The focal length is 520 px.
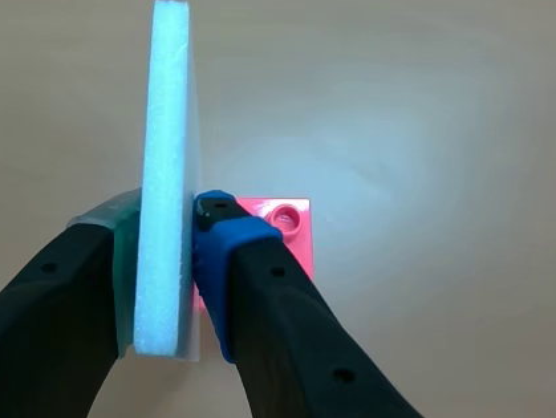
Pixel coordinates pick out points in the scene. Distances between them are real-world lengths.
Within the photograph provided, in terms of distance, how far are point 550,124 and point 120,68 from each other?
177 millimetres

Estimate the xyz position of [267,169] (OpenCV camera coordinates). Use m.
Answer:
(-0.004, -0.015, 0.195)

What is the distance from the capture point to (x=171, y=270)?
0.276 feet

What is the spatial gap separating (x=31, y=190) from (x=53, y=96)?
1.53 inches

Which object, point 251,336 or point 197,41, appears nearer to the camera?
point 251,336

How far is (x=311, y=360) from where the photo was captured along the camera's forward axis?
0.220ft

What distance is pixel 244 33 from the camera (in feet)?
0.701

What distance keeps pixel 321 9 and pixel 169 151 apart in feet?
0.530

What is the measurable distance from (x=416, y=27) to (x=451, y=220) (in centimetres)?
8.8

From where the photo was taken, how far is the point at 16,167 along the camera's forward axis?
179 mm

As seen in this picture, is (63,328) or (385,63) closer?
(63,328)

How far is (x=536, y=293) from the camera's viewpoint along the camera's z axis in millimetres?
196

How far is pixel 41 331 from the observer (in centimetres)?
7.5

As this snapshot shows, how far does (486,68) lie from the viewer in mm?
227

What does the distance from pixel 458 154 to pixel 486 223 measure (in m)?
0.029

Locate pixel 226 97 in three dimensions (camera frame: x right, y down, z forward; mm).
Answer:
(-21, -44, 202)

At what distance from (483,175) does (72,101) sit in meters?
0.162

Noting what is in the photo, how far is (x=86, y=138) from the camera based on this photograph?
0.187m

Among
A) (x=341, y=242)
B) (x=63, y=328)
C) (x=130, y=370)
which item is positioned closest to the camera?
(x=63, y=328)

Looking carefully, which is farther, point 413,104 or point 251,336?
point 413,104

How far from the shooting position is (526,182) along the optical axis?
8.32 inches

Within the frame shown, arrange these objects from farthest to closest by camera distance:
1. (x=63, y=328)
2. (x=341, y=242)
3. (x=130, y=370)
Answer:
(x=341, y=242) → (x=130, y=370) → (x=63, y=328)

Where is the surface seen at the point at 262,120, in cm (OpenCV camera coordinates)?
(-0.7, -3.5, 20.2)
